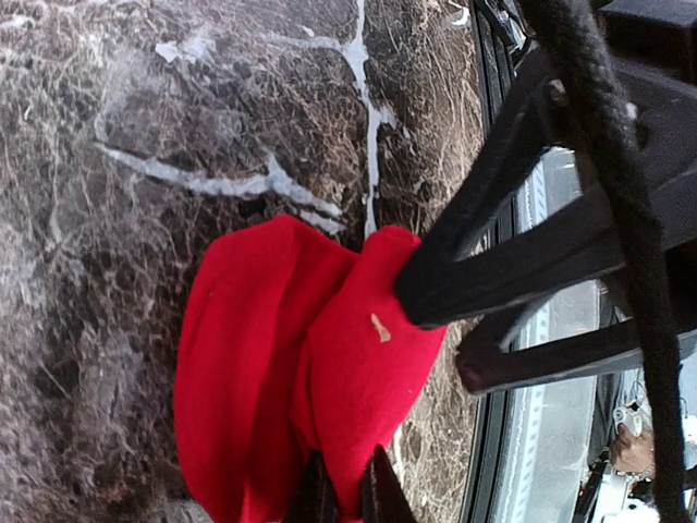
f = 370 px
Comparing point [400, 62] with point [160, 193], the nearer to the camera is point [160, 193].
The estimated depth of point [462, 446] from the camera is 16.3 centimetres.
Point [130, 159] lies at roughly 7.0 centimetres from the camera.
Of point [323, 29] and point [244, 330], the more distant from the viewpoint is point [323, 29].
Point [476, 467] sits 17.3 centimetres from the camera.
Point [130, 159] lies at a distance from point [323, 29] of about 8.7 centimetres.
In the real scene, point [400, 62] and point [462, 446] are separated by 18.3 centimetres, point to point.
